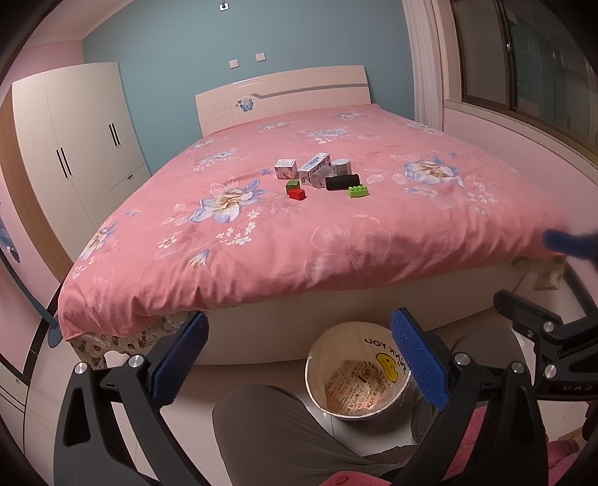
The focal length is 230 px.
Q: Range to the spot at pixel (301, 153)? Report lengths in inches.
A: 33.7in.
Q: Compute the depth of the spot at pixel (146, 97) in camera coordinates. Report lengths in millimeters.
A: 1701mm.
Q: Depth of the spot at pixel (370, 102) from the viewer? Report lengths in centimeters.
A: 200.2cm.
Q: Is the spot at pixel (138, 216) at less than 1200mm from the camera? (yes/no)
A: Yes.
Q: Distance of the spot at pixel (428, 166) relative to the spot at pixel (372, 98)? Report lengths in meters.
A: 1.937m.
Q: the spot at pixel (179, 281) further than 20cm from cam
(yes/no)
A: Yes.
